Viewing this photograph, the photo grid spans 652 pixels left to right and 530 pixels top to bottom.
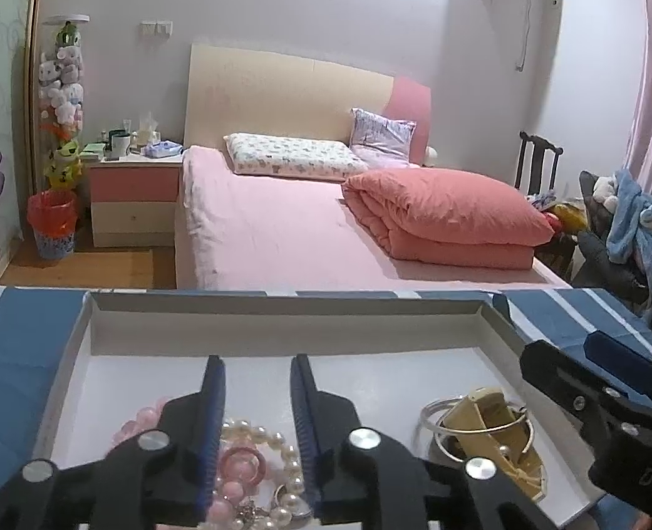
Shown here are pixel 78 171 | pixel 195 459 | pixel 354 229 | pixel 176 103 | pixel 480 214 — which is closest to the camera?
pixel 195 459

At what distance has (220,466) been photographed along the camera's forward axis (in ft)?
0.54

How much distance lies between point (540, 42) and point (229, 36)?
2468mm

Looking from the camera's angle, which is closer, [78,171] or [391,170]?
[391,170]

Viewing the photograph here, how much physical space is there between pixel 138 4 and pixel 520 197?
197.6 cm

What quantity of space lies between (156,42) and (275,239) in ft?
4.42

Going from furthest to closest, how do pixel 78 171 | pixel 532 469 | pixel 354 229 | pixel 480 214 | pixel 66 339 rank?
pixel 78 171 → pixel 354 229 → pixel 480 214 → pixel 66 339 → pixel 532 469

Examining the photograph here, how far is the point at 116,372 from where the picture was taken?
206 mm

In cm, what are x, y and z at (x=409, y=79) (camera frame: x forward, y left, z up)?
(219.9, -56.8, 115.3)

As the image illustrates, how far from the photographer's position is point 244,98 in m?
1.85

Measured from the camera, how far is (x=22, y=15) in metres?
1.11

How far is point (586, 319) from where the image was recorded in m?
0.43

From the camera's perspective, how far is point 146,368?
0.711ft

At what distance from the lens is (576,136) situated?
89.80 inches

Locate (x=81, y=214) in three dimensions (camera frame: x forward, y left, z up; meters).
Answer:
(1.662, 1.227, 0.268)

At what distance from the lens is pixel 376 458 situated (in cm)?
7.2

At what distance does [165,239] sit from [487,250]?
4.739 feet

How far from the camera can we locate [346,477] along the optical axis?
72mm

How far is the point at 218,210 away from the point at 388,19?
1.68m

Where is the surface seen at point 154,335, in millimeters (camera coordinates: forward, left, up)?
(233, 112, -47)

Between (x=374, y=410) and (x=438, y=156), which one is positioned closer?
(x=374, y=410)

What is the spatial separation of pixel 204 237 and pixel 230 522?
1.02 metres
